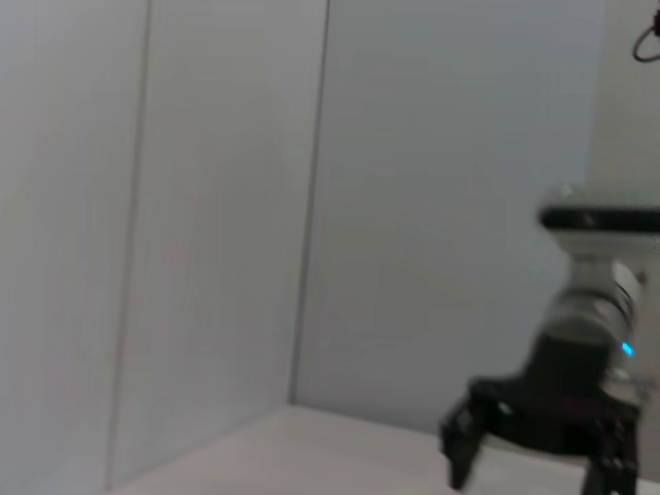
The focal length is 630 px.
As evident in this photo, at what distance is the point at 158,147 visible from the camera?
0.621 m

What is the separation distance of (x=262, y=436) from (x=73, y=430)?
27.3cm

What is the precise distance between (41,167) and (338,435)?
495mm

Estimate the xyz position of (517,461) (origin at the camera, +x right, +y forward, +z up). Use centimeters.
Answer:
(23.4, 76.6, -25.6)

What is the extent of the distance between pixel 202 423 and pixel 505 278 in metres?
0.446

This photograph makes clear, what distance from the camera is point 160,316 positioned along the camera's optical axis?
2.126ft

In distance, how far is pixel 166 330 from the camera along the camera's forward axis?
2.163 ft

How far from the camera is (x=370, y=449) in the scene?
0.769 meters

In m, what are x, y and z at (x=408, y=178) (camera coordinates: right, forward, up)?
(0.123, 0.901, 0.103)

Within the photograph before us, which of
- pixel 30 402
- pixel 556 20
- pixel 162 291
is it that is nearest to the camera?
pixel 30 402

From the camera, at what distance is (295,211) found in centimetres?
90.7

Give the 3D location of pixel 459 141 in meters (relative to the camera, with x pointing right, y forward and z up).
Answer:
(0.191, 0.884, 0.152)

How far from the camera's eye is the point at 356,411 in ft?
3.013

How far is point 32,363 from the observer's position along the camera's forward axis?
508 millimetres

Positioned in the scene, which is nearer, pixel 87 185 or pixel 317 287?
pixel 87 185

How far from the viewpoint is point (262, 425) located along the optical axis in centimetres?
81.8

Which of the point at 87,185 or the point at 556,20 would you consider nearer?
the point at 87,185

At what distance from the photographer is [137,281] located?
0.611 meters

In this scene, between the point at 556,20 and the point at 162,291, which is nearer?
the point at 162,291

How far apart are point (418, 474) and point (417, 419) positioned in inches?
7.80

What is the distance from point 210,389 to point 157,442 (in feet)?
0.327

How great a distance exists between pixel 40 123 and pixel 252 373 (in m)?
0.450

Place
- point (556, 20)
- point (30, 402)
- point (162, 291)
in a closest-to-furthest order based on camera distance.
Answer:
point (30, 402)
point (162, 291)
point (556, 20)
